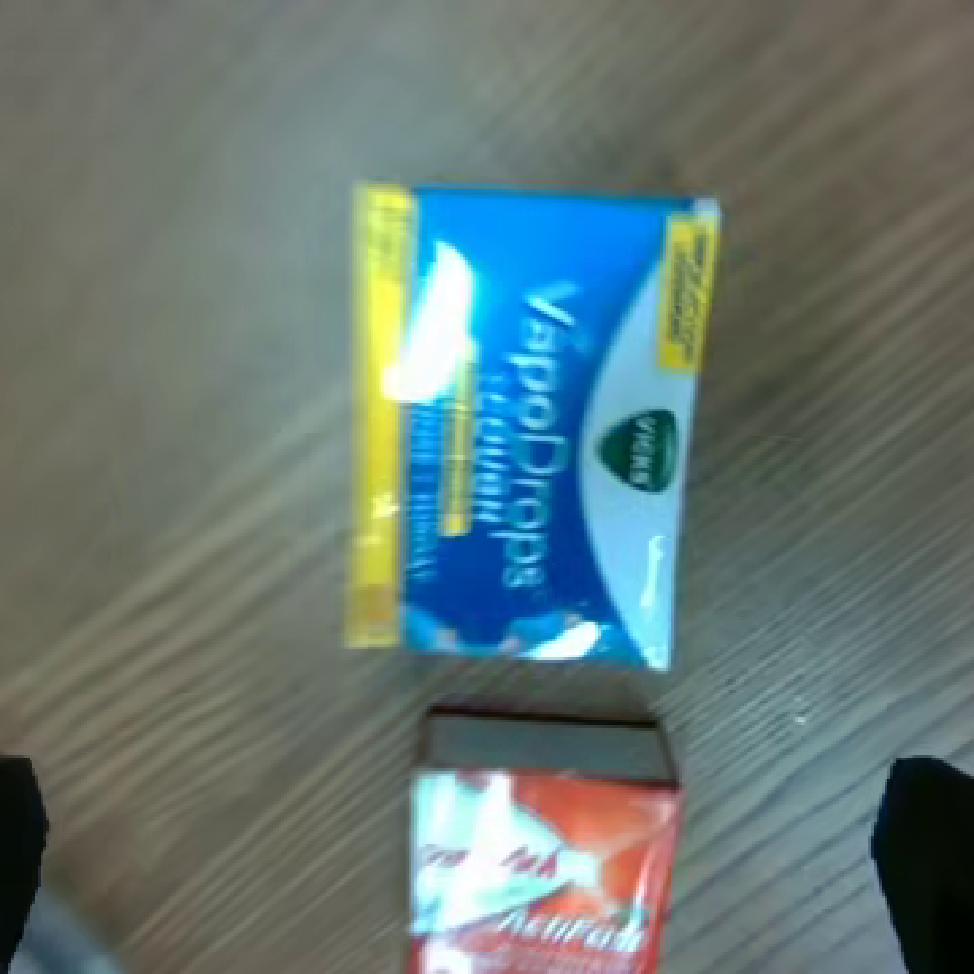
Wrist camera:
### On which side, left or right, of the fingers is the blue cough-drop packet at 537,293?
Right.

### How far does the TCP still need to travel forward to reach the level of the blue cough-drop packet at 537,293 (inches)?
Approximately 4.9 in.

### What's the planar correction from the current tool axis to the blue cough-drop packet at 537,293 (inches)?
Right by 0.8 in and up by 1.1 in.

